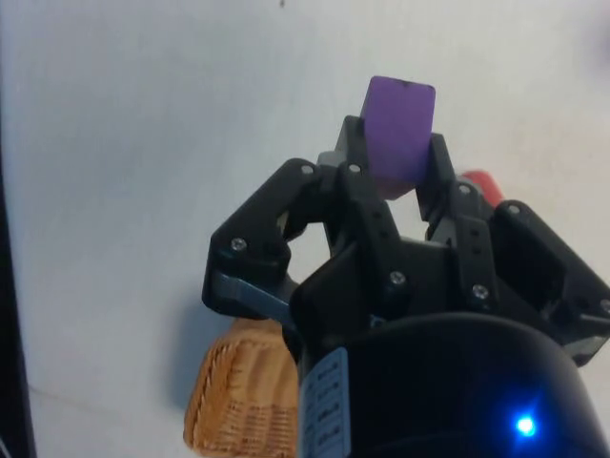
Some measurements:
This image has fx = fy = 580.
Which one is more in the foreground, the purple block at [398, 129] or the point at [111, 88]? Answer: The purple block at [398, 129]
which is nearer, the point at [286, 119] or the point at [24, 367] Answer: The point at [286, 119]
Which is more close to camera, the point at [352, 293] or the point at [124, 301]? Answer: The point at [352, 293]
